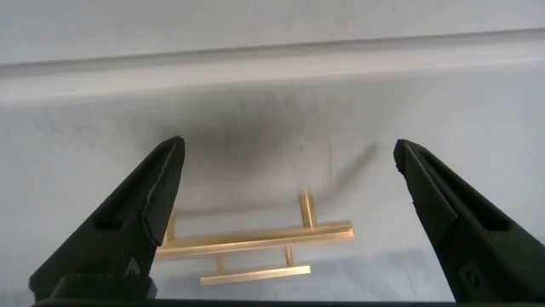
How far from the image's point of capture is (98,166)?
0.145 meters

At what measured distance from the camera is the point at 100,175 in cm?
14.8

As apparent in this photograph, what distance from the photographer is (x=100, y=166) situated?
14.5cm
